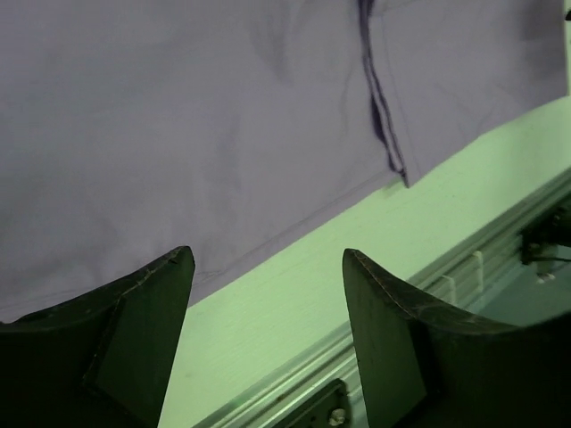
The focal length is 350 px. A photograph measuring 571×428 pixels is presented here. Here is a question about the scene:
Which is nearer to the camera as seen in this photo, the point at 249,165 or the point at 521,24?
the point at 249,165

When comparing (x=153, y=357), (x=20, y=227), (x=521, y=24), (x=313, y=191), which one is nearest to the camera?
(x=153, y=357)

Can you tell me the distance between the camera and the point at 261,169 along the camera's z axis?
26.6cm

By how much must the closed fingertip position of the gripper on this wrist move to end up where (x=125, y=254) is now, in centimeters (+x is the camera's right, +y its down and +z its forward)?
(-9.2, 0.7, 7.2)

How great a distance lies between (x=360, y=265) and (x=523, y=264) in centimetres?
61.6

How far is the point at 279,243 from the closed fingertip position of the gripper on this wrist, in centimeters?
12.8

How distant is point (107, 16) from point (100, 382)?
0.642ft

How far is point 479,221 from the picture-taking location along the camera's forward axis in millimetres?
472

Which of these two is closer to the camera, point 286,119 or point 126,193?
point 126,193

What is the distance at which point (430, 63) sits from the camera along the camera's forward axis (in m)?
0.349

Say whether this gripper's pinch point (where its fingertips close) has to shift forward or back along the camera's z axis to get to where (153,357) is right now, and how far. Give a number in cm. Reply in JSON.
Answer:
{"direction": "back", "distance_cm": 4.4}

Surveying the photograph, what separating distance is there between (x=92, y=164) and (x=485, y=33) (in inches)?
16.87

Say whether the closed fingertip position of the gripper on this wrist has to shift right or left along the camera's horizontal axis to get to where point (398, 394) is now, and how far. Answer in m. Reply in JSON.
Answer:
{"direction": "right", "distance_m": 0.033}

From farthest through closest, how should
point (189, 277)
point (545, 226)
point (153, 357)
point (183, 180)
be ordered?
point (545, 226)
point (183, 180)
point (189, 277)
point (153, 357)

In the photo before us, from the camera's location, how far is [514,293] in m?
0.592

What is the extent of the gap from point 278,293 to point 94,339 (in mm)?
234

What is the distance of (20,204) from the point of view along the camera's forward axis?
7.35 inches

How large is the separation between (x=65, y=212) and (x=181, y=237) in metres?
0.071

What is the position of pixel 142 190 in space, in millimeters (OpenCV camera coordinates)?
(-86, -17, 220)

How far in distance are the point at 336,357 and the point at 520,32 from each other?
0.442 m

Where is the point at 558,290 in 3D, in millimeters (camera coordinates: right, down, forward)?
(582, 151, 719)

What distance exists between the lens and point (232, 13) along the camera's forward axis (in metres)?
0.229

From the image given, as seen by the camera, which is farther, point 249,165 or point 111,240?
point 249,165

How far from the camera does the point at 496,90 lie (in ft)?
1.357

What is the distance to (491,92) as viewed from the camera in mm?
410

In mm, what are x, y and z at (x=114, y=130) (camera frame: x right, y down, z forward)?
(-97, -51, 205)

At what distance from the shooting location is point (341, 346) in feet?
1.193
